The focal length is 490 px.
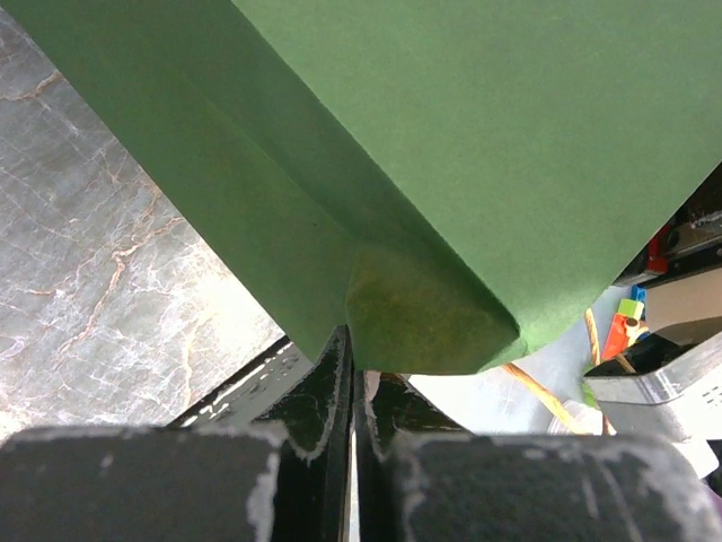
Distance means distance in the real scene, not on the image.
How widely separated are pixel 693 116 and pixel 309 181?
89 mm

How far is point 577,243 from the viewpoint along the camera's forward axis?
98 millimetres

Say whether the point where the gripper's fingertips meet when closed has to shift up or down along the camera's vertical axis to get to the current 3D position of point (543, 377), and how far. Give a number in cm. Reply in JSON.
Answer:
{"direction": "down", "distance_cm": 12.1}

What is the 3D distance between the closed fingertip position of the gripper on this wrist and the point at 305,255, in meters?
0.03

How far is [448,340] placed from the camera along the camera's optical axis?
104 millimetres

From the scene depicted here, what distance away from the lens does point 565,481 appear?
31mm

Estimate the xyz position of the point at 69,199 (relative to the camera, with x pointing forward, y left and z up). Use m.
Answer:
(0.251, 0.151, 0.037)

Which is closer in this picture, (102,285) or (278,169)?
(278,169)

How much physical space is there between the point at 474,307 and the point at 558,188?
0.098 ft

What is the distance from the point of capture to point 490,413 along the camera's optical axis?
0.57 meters

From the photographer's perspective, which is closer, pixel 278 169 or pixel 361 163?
pixel 361 163

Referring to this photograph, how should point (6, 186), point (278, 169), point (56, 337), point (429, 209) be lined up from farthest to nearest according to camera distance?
point (56, 337) > point (6, 186) > point (278, 169) > point (429, 209)

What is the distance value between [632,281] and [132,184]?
25.2 cm

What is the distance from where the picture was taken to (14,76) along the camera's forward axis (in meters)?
0.23

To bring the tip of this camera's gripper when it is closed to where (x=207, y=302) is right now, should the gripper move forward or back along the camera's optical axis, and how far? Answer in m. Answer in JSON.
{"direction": "forward", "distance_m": 0.164}

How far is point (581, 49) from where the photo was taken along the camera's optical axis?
10.6cm

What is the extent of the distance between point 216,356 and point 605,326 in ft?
2.10

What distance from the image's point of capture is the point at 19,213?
0.783 ft

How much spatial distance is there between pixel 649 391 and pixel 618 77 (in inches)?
3.70

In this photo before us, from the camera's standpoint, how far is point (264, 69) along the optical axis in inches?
3.90

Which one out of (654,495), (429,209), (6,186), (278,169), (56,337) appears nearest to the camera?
(654,495)

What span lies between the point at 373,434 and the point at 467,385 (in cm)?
47.9

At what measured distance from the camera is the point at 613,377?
16.1 centimetres

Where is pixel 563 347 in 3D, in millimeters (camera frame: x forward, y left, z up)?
(656, -273, -103)

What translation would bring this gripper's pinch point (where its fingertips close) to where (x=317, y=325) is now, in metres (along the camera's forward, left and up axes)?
(0.002, 0.011, 0.002)

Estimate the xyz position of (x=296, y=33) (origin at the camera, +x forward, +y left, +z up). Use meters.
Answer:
(0.093, 0.012, 0.045)

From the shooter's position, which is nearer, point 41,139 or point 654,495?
point 654,495
